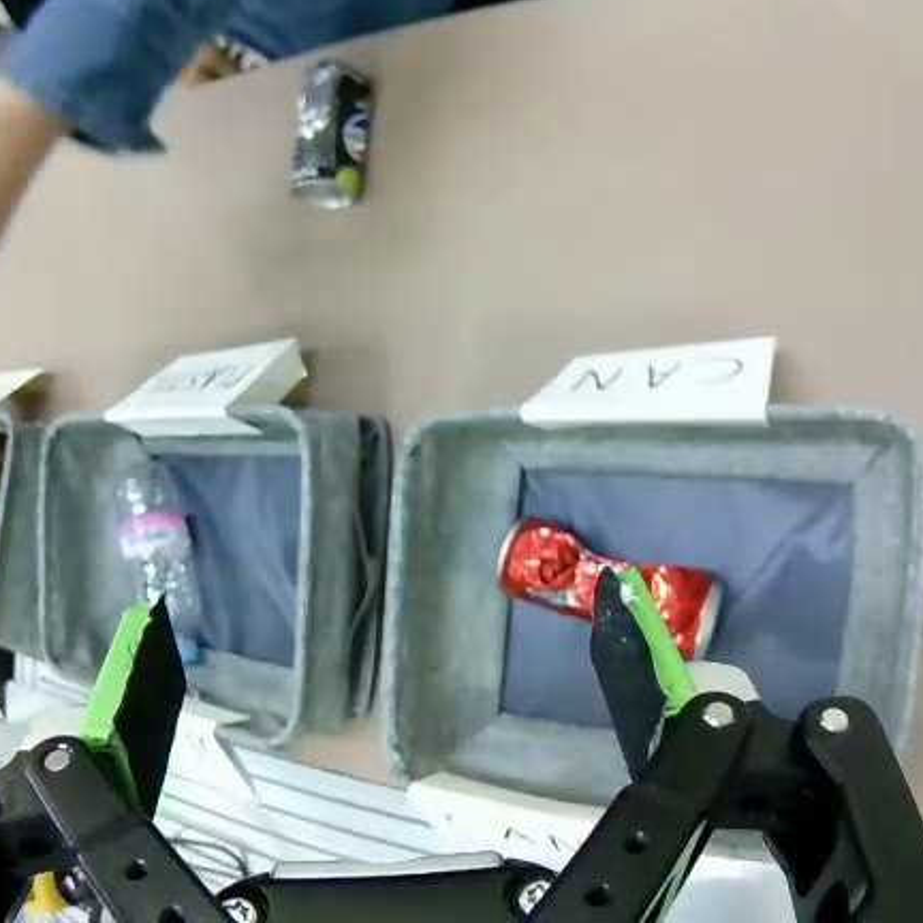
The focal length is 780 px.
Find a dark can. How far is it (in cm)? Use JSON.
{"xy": [334, 135], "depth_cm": 57.7}
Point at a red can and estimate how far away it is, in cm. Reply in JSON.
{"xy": [548, 562], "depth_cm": 42.8}
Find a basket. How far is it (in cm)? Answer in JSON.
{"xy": [428, 605], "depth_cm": 45.9}
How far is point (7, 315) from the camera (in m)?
0.837
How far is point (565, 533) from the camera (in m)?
0.433
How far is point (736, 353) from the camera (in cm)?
39.2
